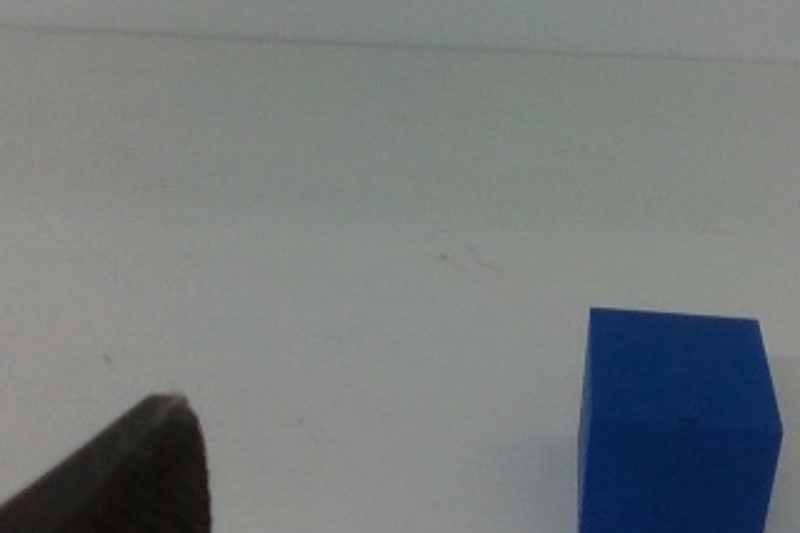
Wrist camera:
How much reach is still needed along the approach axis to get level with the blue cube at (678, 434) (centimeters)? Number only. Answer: 14.6
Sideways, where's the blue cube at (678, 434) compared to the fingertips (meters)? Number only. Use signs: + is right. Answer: +0.041
